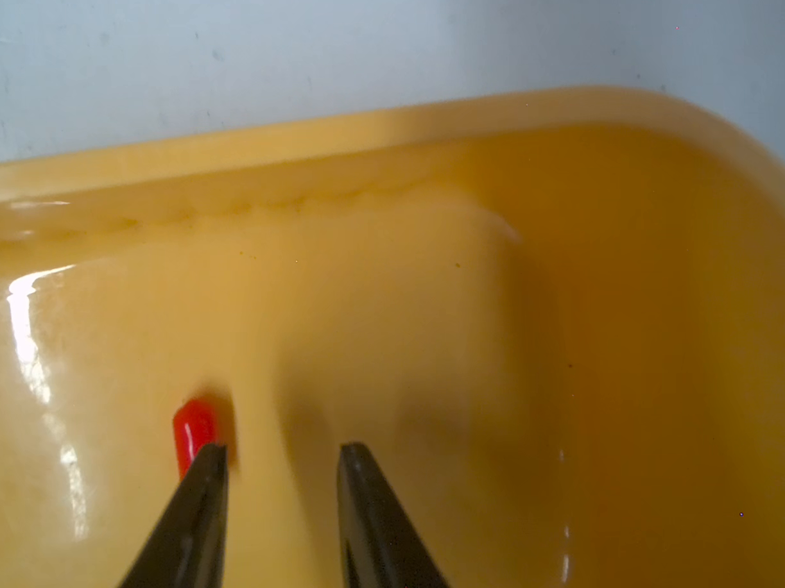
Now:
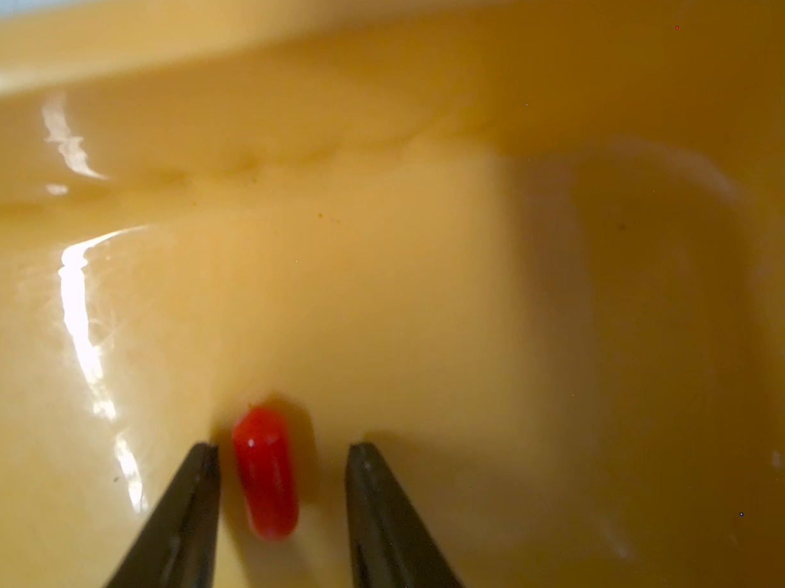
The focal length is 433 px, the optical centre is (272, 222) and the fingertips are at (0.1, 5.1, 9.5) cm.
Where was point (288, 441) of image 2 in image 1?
[212, 427]
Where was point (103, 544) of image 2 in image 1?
[58, 519]
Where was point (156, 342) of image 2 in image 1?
[109, 351]
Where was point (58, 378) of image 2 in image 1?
[26, 381]
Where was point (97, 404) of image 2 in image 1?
[59, 401]
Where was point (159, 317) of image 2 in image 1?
[112, 331]
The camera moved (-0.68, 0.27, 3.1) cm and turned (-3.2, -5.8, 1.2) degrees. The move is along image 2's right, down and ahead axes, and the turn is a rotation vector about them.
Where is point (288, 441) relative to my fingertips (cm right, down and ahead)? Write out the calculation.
In image 1: (212, 427)
Lens distortion: small
Without the rotation = (212, 427) rotated by (3.2, 5.8, -1.2) degrees = (261, 397)
Shift in y = 397 − 441 = -44 px
Pixels from centre = 397 − 222 = 175 px
Depth = (focal length × move down − pixels from centre × move ahead) / shift = (433 × 0.27 − 175 × 3.1) / (-44) = (116.91 − 542.5) / (-44) = -425.59 / (-44) = 9.7 cm
Right of the camera ≈ 0.3 cm
Down from the camera ≈ 4.6 cm
From the fingertips = (right, down, depth) − fingertips = (0.3, 4.6, 9.7) − (0.1, 5.1, 9.5) = (0.2, -0.5, 0.2) cm
Between the fingers? yes
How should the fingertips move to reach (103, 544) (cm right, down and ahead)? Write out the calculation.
In image 1: (58, 519)
Lens distortion: small
Without the rotation = (58, 519) rotated by (3.2, 5.8, -1.2) degrees = (122, 477)
Shift in y = 477 − 544 = -67 px
Pixels from centre = 477 − 222 = 255 px
Depth = (focal length × move down − pixels from centre × move ahead) / shift = (433 × 0.27 − 255 × 3.1) / (-67) = (116.91 − 790.5) / (-67) = -673.59 / (-67) = 10.1 cm
Right of the camera ≈ -3.9 cm
Down from the camera ≈ 7.1 cm
From the fingertips = (right, down, depth) − fingertips = (-3.9, 7.1, 10.1) − (0.1, 5.1, 9.5) = (-4.0, 2.0, 0.6) cm
Between the fingers? no
